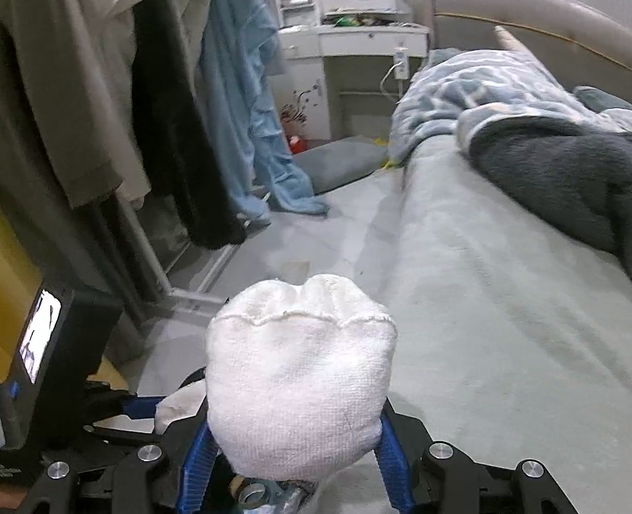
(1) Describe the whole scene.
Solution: A gripper holds a bunched white fabric item in a bedroom. On the right is a bed with a pale sheet and rumpled grey and patterned bedding, and on the left clothes hang from a rack. A white desk stands at the back, with a grey cushion on the floor near it.
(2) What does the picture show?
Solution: It shows a gripper holding a white cloth item beside a bed and a rack of hanging clothes.
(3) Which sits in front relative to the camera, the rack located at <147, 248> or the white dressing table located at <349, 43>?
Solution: The rack.
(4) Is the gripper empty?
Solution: No, it is holding a piece of white cloth.
